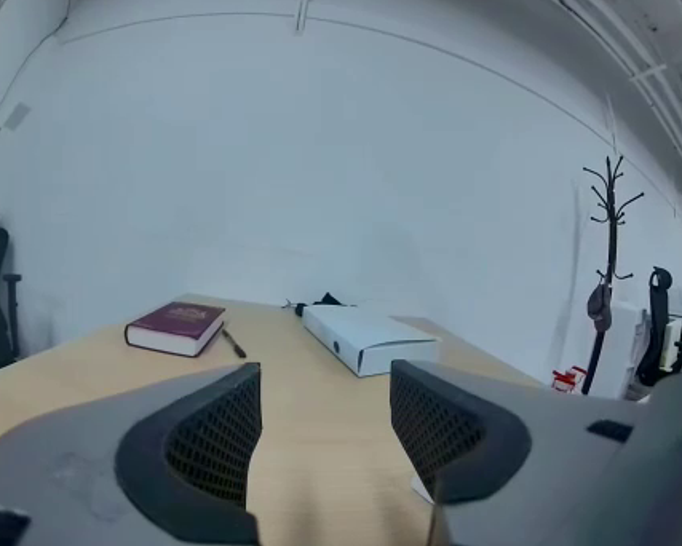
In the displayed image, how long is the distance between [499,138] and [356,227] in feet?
2.96

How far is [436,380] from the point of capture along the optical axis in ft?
0.25

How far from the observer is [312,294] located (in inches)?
36.57

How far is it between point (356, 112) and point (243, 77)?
20.23 inches

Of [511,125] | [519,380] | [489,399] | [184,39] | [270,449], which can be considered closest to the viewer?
[489,399]

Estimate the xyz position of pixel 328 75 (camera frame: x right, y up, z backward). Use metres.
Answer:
(-0.045, 0.841, -0.833)

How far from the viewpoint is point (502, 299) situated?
42.68 inches

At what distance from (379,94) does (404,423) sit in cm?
115.4

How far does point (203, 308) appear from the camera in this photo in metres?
0.56

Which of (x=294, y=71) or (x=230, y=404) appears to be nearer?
(x=230, y=404)

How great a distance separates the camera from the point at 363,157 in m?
0.90

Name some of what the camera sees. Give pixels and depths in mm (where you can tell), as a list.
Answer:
- coat stand (612,238)
- maroon book (176,326): 426 mm
- white box (369,337): 481 mm

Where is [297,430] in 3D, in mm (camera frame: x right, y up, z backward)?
(-53, -205, -285)

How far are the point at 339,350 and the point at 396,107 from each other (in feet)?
3.26

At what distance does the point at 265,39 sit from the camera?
76.3 centimetres

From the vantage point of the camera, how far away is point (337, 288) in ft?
3.09

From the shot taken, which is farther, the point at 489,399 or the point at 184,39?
the point at 184,39

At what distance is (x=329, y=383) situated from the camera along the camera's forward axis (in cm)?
41.9
